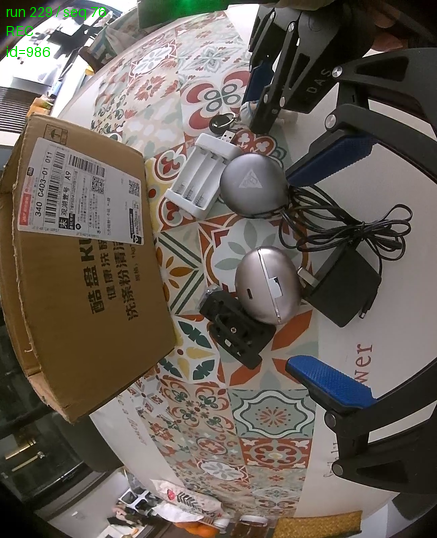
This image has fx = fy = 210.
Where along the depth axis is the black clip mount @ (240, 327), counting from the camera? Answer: roughly 16.6 cm
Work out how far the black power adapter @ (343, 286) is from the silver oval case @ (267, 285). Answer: roughly 5.7 cm
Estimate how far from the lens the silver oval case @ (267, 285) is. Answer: roughly 15.0 cm
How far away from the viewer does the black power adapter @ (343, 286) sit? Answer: roughly 13.3 cm
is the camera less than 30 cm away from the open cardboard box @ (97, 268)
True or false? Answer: true
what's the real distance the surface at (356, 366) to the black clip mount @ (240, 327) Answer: roughly 12.6 cm
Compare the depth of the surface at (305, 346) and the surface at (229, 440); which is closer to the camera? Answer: the surface at (305, 346)
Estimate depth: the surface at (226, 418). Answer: roughly 21.7 cm
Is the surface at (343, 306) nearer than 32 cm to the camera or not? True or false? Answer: true
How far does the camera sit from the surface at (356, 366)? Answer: roughly 15.9 cm
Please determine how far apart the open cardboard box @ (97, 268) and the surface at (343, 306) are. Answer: roughly 18.6 cm
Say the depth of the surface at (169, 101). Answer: roughly 18.8 cm
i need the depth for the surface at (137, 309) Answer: roughly 17.0 cm
